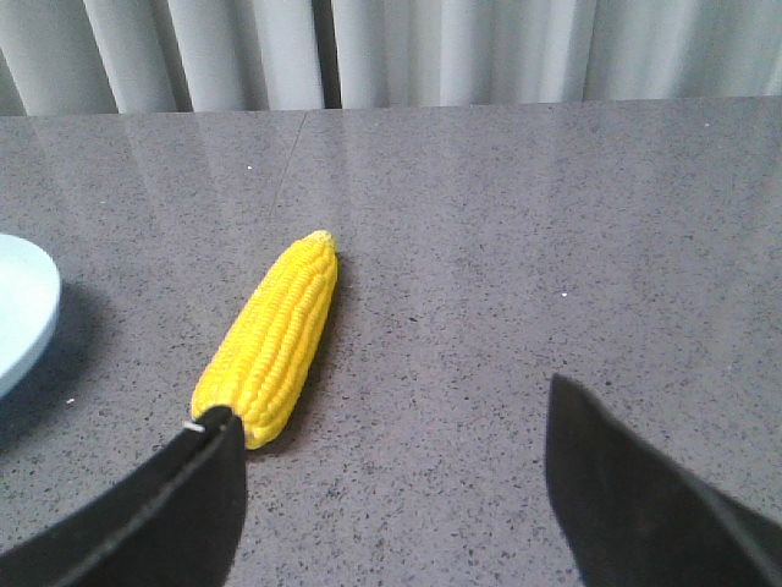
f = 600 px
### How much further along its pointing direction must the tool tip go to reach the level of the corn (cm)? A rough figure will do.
17cm

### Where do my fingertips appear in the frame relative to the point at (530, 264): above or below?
below

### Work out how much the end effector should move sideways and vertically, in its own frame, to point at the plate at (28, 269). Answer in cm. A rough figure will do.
25cm to the left; 7cm down

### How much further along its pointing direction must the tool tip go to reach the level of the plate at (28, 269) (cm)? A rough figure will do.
29cm

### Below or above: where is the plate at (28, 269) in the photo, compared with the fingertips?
above

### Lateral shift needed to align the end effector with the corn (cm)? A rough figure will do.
7cm to the left

